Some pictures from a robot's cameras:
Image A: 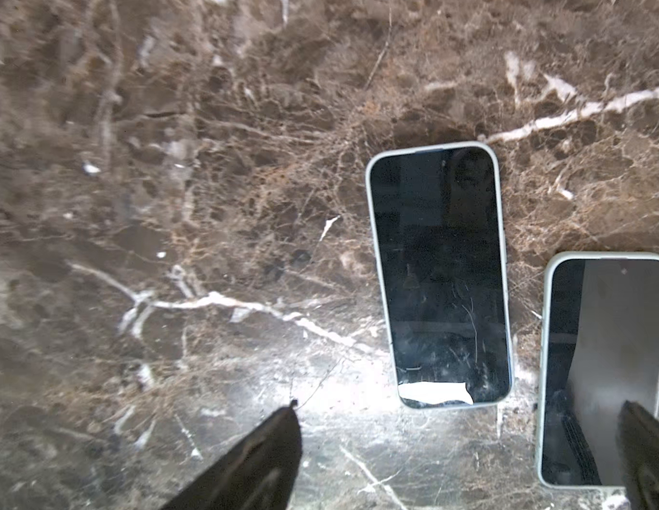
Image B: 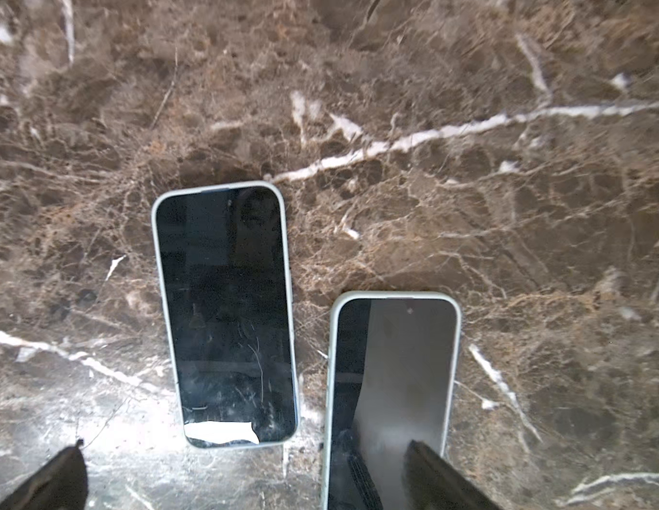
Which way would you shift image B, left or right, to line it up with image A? right
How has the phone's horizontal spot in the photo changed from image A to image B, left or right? left
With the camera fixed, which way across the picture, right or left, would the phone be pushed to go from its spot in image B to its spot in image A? right
